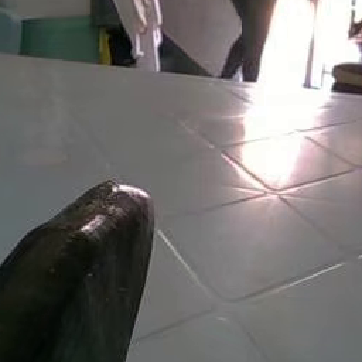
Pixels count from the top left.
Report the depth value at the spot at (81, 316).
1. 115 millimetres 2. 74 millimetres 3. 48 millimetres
2.
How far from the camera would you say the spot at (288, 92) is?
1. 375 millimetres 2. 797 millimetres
2.
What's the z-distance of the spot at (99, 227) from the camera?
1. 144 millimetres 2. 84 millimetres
2.
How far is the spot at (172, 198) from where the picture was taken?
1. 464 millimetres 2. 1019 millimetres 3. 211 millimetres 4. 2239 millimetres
1.
